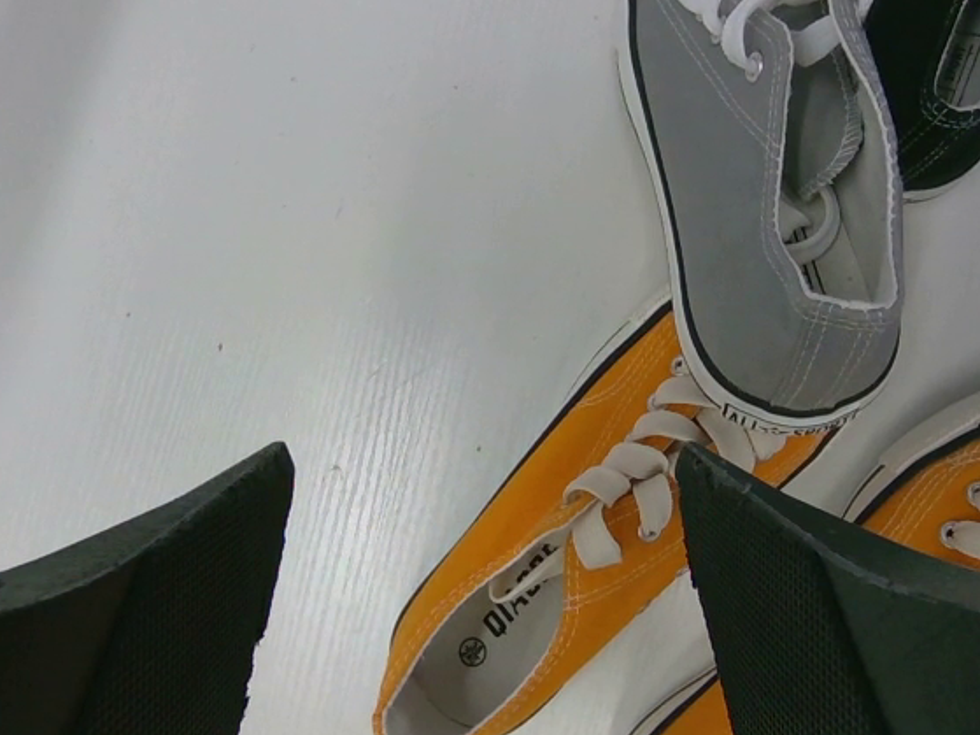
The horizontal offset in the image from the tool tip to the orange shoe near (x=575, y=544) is 3.0 cm to the right.
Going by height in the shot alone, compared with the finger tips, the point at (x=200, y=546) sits lower.
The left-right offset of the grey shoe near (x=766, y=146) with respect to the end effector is 8.9 cm to the right.
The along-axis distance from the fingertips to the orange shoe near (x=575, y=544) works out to 1.9 cm.
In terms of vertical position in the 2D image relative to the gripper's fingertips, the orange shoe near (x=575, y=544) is further down.
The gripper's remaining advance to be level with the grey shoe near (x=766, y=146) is 10.8 cm.
